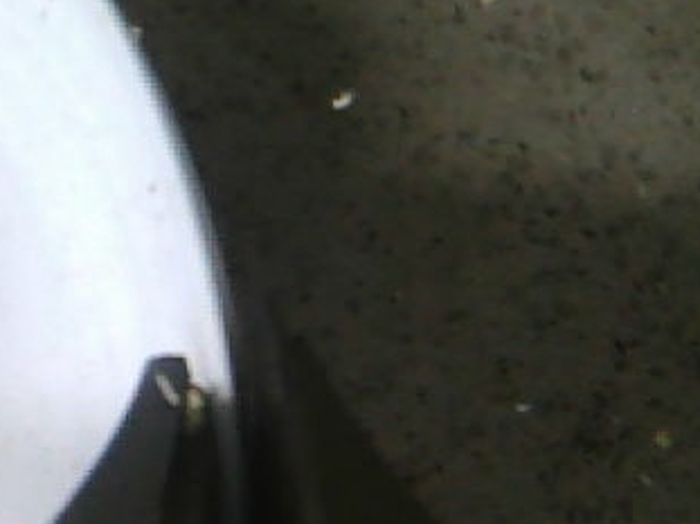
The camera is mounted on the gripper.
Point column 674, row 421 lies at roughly 0.190 m from the camera.
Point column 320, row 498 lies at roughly 0.086 m from the camera.
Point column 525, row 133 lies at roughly 0.193 m from the camera.
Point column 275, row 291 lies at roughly 0.198 m from the camera.
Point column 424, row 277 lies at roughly 0.195 m from the camera.
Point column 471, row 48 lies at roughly 0.194 m from the camera.
